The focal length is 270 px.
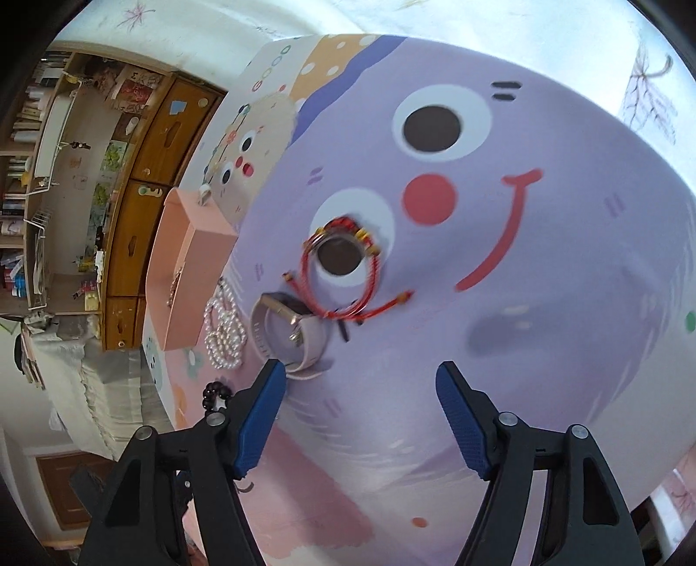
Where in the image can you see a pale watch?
[289, 333]

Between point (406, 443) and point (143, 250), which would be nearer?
point (406, 443)

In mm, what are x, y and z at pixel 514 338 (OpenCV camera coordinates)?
(82, 21, 124)

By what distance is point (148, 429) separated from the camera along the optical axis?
6.1cm

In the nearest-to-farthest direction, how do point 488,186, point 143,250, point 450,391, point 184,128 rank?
1. point 450,391
2. point 488,186
3. point 184,128
4. point 143,250

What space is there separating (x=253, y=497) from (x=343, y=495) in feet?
0.554

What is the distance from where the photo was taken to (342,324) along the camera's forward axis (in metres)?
0.178

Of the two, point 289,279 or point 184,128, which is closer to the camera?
point 289,279

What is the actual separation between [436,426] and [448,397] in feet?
0.198

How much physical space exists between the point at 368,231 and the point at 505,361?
11.4 centimetres

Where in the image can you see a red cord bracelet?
(343, 272)

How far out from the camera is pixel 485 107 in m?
0.123

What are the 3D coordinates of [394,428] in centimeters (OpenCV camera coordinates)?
(2.3, 8.4, 15.9)

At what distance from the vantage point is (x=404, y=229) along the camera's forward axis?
155 millimetres

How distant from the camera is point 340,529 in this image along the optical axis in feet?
0.607

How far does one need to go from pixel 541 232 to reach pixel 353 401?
0.157 m

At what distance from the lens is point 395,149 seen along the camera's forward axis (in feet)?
0.513

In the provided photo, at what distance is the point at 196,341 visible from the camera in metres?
0.293

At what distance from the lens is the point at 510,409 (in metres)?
0.123
